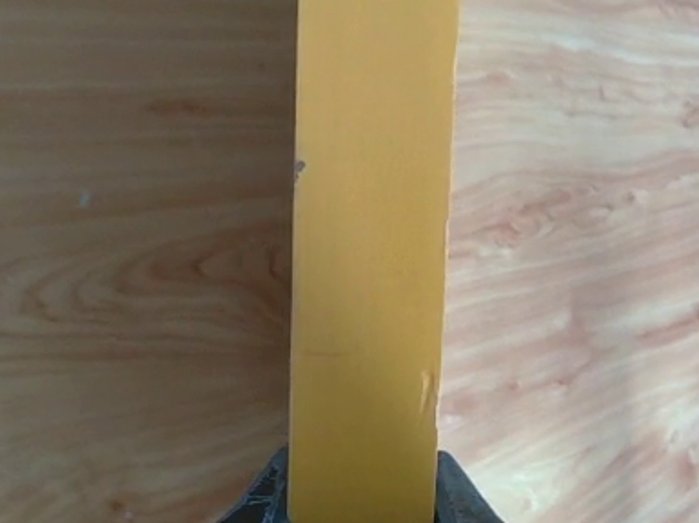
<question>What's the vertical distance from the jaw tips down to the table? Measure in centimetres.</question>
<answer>20.4</answer>
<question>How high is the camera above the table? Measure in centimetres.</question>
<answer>31.1</answer>
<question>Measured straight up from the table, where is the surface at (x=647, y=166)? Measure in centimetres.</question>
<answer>0.0</answer>
